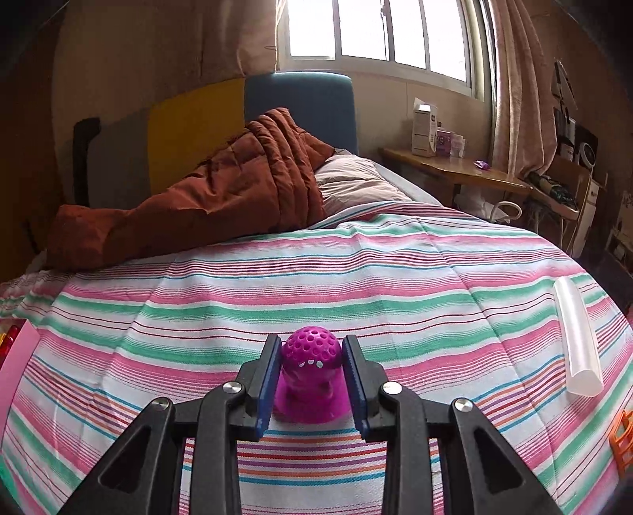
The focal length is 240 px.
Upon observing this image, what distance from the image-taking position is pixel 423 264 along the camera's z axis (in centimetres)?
24.3

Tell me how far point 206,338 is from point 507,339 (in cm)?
25.0

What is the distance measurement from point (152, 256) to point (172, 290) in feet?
0.320

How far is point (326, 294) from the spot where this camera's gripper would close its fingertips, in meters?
0.088

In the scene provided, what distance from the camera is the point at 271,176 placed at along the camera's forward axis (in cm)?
32.1

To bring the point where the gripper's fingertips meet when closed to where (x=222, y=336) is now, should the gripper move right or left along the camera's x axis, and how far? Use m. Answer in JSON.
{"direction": "left", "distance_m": 0.069}

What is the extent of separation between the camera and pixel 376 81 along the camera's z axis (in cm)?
83.6

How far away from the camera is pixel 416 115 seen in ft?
2.298

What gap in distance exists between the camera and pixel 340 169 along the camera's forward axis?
1.503ft

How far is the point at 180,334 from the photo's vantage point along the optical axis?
0.178 metres

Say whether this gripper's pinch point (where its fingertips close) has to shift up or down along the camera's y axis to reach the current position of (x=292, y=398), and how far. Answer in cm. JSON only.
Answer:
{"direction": "down", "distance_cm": 3.1}

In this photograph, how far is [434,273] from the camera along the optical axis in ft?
0.757

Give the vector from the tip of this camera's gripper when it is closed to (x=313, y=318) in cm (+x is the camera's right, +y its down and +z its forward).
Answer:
(0.1, -0.4, 6.1)

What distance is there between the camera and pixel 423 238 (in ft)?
0.928

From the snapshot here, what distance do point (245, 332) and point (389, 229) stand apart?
0.734ft

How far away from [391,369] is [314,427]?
64 mm

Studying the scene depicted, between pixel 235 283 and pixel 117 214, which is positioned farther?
pixel 117 214

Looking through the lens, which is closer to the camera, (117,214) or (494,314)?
(494,314)

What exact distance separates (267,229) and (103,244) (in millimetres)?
250

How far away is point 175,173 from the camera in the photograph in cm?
69.0

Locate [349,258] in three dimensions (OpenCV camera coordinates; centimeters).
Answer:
(4.2, -2.0, 25.7)

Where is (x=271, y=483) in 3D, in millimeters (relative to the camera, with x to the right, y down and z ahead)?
(-20, 108, 92)

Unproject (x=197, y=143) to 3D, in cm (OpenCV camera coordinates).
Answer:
(-38.0, -44.5, 66.0)

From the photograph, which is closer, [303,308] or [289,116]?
[303,308]

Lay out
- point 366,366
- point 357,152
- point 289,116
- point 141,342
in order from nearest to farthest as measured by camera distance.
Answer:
point 366,366 < point 141,342 < point 289,116 < point 357,152

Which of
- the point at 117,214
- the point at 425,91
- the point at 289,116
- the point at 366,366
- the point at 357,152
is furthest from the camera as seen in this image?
the point at 425,91

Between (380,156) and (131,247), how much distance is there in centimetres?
103.0
